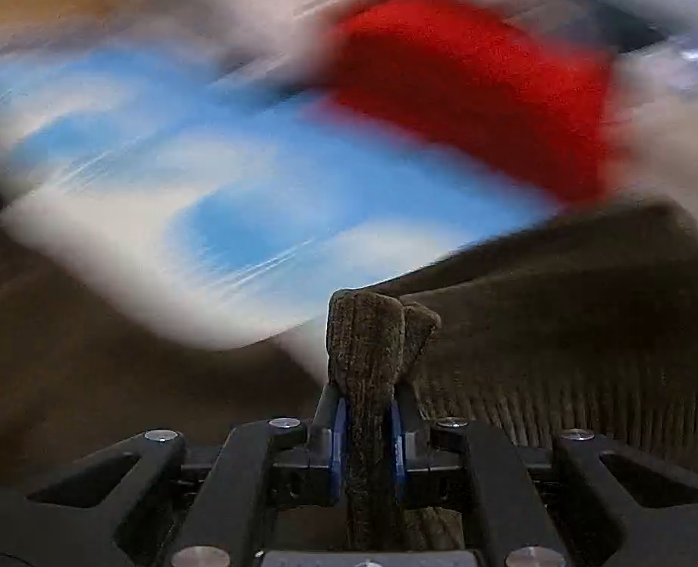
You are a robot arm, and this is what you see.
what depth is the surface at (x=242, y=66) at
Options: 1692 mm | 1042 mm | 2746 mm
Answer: 1042 mm
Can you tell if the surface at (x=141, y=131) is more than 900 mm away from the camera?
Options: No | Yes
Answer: No
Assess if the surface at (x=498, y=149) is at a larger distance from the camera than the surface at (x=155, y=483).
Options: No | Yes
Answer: Yes
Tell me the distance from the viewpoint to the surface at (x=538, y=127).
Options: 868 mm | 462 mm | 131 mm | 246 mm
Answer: 868 mm
